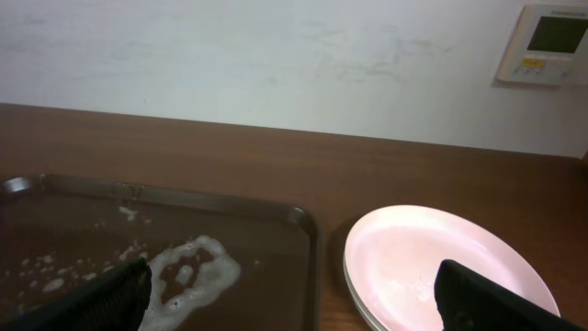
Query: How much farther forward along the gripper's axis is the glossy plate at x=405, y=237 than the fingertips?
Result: 21.5cm
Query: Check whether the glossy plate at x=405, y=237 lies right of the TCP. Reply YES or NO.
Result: YES
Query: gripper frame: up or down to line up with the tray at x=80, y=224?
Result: down
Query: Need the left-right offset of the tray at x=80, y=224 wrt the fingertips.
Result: 24.5cm to the left
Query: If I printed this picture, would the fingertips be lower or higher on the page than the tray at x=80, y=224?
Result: lower
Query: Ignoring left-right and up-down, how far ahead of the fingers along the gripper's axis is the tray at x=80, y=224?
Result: 20.8cm
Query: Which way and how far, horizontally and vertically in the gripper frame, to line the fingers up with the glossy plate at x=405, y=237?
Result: 13.5cm to the right, 15.5cm down
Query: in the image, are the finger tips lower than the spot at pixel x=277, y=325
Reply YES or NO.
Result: NO
